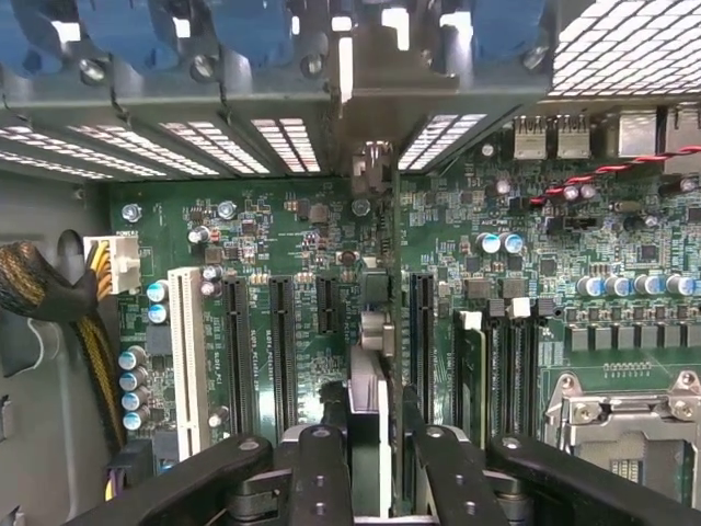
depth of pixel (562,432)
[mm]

195 millimeters.

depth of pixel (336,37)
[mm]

79 millimeters.

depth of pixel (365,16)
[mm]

78 millimeters.

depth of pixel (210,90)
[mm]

80 millimeters.

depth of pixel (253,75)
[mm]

79 millimeters.

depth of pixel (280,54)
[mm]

74 millimeters.

